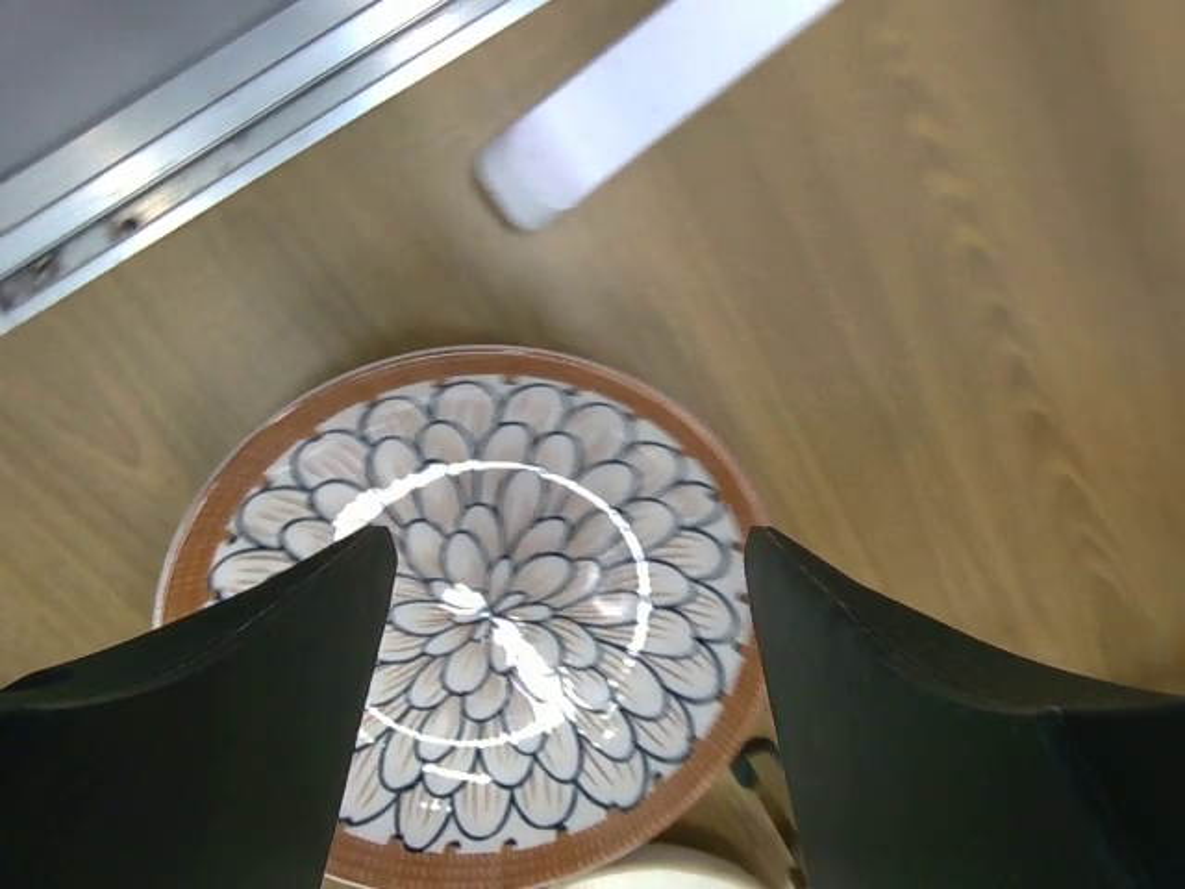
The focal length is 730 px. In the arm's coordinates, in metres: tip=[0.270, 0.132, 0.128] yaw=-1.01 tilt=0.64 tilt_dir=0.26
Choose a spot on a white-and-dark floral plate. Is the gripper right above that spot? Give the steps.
White-and-dark floral plate: at (565, 689)
Going straight down, the gripper lands at: (515, 432)
Offset right in the picture ~ 0.016 m
Offset up in the picture ~ -0.107 m
Picture right, in the arm's axes = (cos(yaw), sin(yaw)) = (cos(-1.01), sin(-1.01)) = (0.532, -0.847)
Picture up, in the arm's axes = (-sin(yaw), cos(yaw)) = (0.847, 0.532)
Move = offset right * picture right + offset up * picture up = 0.016 * (0.532, -0.847) + (-0.107) * (0.847, 0.532) = (-0.082, -0.070) m
Target = tip + move = (0.270, 0.132) + (-0.082, -0.070) = (0.188, 0.062) m
Length of the move = sqrt((-0.082)**2 + (-0.070)**2) = 0.108 m
Lined up (within 0.02 m)? 0.108 >= 0.02, so no
